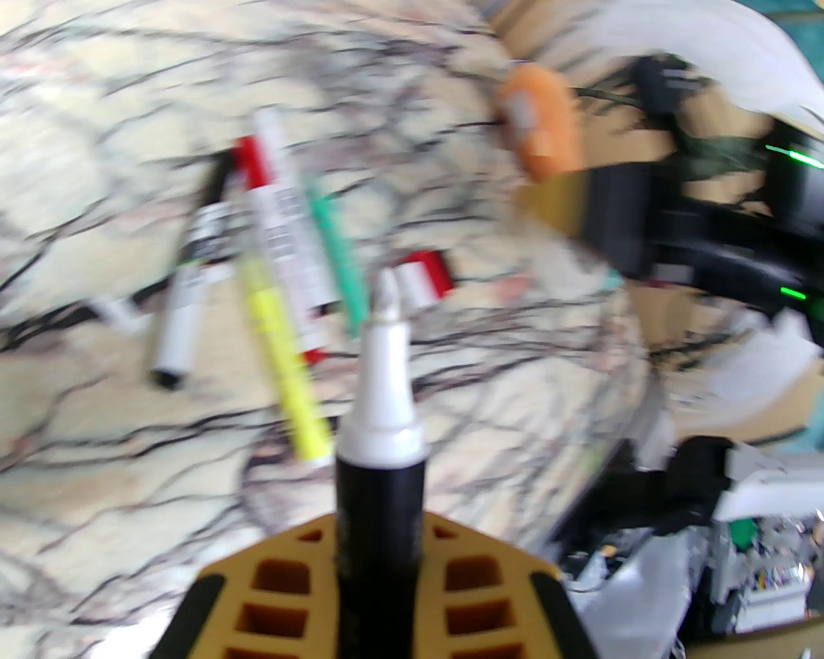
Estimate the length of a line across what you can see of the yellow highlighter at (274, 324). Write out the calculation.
Physical size ≈ 12.1 cm
Endpoints: (250, 249), (319, 463)
Apparent size = √((319 - 250)² + (463 - 249)²) = 225 px
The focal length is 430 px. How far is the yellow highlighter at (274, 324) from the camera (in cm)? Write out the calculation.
Depth = focal length × physical size / apparent size = 430 × 12.1 / 225 = 23.1 cm
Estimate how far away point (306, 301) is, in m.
0.233
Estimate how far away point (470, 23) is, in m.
0.563
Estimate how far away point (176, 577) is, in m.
0.161
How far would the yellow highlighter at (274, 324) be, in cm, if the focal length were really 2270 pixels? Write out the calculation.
Depth = focal length × physical size / apparent size = 2270 × 12.1 / 225 = 122.1 cm
